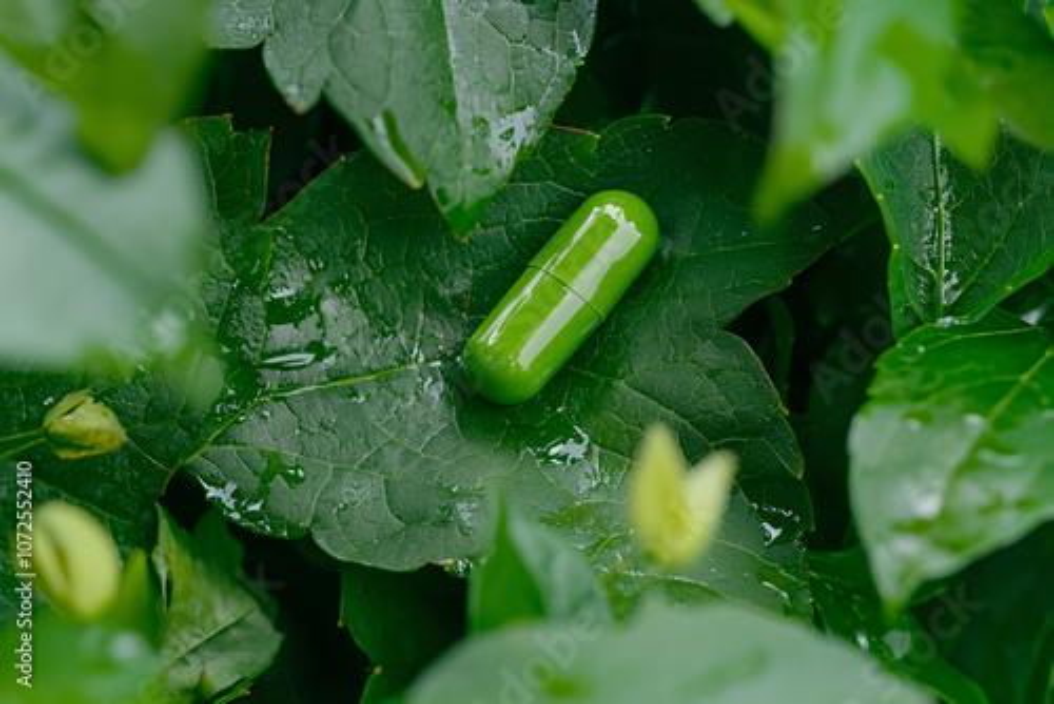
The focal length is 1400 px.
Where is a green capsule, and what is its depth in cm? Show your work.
Location: (561, 298)
Opposite edges: (481, 393), (641, 201)
Apparent size = sqrt((641 - 481)^2 + (393 - 201)^2) = 250 px
Real size: about 2.2 cm
Depth = focal length * real size / apparent size = 1400 * 2.2 / 250 = 12.3 cm
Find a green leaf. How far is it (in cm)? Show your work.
Location: (414, 416)
Opposite edges: (230, 378), (755, 359)
Apparent size = sqrt((755 - 230)^2 + (378 - 359)^2) = 525 px
Real size: about 4.8 cm
Depth = focal length * real size / apparent size = 1400 * 4.8 / 525 = 12.8 cm
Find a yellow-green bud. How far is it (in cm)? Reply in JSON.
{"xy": [677, 498], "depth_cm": 9.3}
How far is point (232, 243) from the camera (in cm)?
12.3
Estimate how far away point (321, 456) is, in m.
0.12
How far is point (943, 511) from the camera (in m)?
0.10
